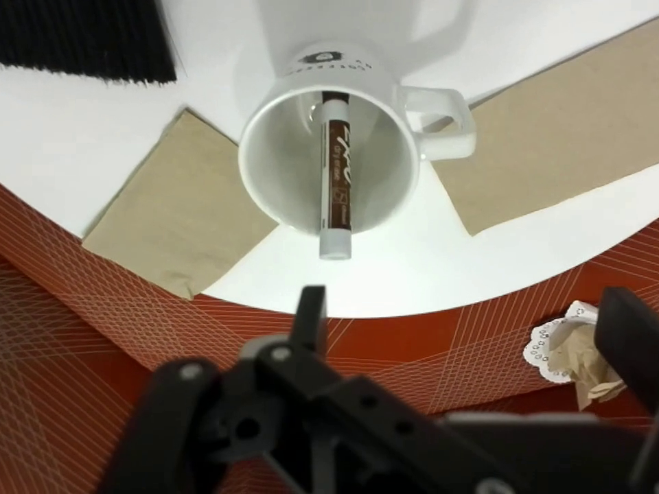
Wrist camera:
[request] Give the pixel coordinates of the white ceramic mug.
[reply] x=379, y=165
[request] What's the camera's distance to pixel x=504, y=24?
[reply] 29.2 centimetres
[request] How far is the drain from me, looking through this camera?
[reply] not in view
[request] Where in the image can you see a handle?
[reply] x=448, y=145
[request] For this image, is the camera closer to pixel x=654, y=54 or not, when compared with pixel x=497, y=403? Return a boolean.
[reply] true
